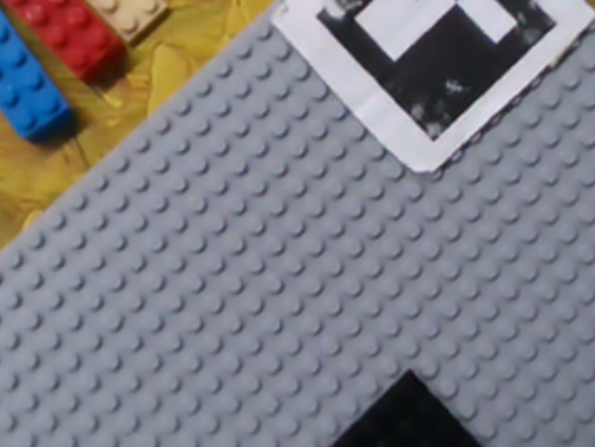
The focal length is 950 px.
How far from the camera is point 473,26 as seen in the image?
0.280m

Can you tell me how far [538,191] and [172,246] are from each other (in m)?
0.108

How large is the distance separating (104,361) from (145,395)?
1.5cm

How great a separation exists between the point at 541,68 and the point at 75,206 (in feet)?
0.463

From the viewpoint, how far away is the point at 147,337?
0.906 feet

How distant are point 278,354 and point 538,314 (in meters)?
0.077

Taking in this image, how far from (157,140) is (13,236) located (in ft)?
0.162

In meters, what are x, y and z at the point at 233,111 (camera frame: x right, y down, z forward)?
(-0.018, -0.033, 0.280)

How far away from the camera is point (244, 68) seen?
11.04 inches

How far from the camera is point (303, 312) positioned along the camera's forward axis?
0.905 feet

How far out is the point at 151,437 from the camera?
0.894 ft

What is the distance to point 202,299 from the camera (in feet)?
0.909

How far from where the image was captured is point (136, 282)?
27.7cm

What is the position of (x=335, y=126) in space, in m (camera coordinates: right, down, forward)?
(0.011, -0.029, 0.280)

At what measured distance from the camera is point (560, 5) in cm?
28.0

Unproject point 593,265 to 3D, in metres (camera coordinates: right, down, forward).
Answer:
(0.087, 0.012, 0.275)

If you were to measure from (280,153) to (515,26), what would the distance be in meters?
0.079

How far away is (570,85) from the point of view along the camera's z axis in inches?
10.97
